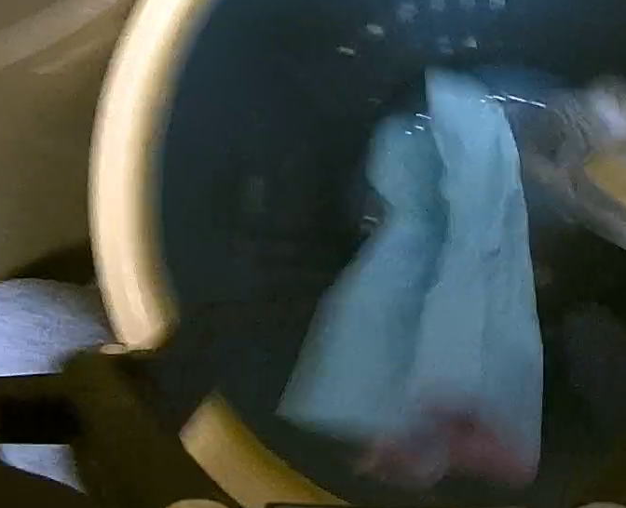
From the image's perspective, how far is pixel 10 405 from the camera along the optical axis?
87 millimetres

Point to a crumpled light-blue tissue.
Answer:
[449, 264]

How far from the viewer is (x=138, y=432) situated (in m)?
0.081

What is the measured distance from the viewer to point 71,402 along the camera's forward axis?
87 millimetres

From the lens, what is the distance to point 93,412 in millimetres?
85
